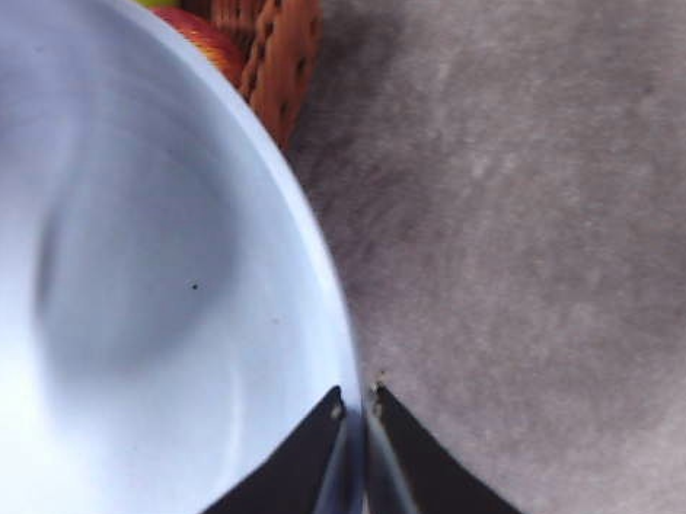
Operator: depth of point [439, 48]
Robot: 29.1 centimetres.
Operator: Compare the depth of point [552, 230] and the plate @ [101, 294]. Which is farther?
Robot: Point [552, 230].
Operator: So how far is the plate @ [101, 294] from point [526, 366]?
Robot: 15.5 centimetres.
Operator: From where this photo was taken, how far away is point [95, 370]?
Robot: 18.5 centimetres.
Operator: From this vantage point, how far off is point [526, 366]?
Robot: 24.9 centimetres.
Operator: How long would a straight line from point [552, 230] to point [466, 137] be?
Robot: 5.5 centimetres.
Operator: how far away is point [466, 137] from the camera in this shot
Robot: 27.8 centimetres.
